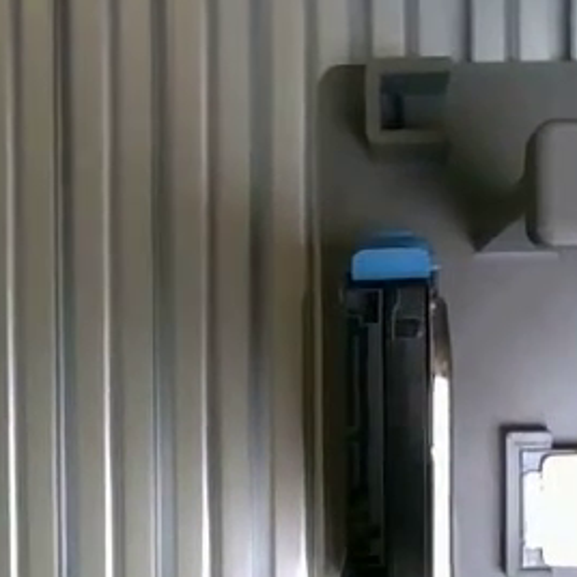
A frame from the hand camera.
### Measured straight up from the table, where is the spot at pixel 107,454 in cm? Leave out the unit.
0.0

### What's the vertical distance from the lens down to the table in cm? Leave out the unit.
33.7

